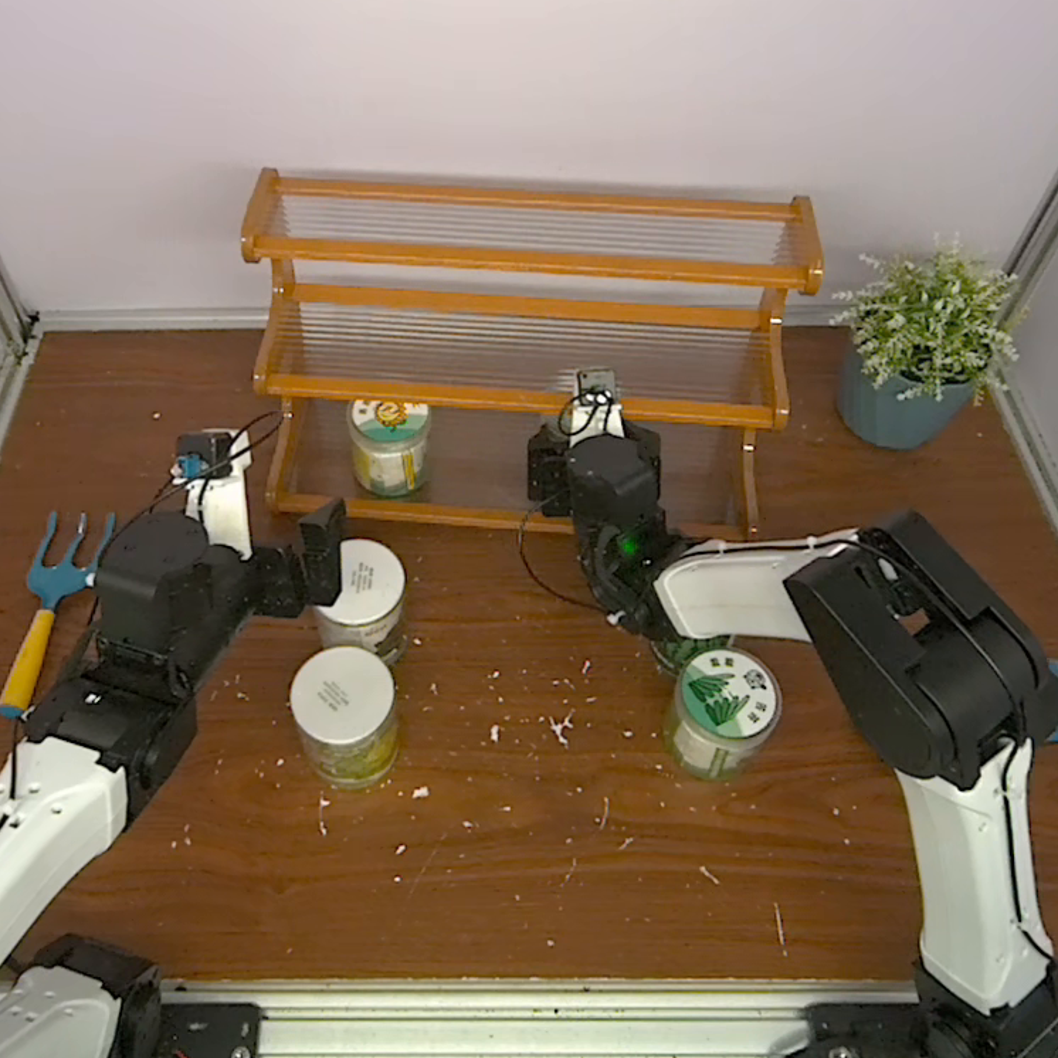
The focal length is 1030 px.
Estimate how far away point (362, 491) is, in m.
1.058
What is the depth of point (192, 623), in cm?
63.9
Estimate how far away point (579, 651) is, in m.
0.958
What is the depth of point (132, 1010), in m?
0.664
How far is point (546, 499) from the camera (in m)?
0.937
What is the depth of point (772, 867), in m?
0.839
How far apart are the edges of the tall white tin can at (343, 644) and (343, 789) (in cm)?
12.0
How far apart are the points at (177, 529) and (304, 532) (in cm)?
12.3
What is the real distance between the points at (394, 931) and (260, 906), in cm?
11.1
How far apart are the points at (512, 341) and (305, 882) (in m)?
0.506
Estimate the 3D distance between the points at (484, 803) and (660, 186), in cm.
67.2
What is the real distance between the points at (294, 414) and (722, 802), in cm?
55.1
